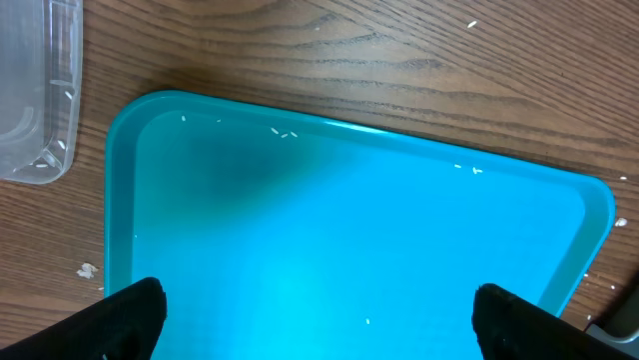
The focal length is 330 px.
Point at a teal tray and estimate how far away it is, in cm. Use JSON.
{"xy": [322, 236], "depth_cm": 27.2}
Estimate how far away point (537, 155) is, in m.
0.267
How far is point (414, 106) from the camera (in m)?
0.242
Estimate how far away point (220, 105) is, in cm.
22.3
